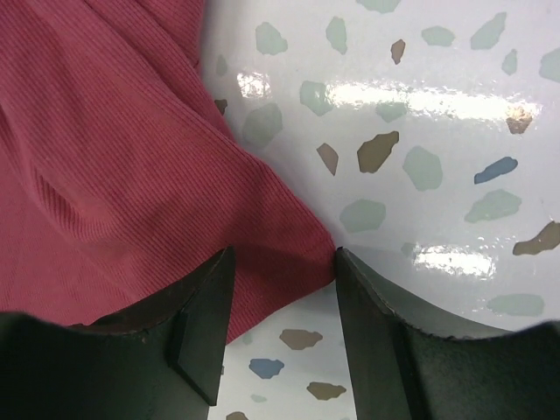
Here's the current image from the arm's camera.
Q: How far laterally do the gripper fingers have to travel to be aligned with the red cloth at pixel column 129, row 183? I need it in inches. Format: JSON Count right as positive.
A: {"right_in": -2.5}
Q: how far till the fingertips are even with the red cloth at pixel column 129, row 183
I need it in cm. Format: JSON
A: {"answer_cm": 1.9}
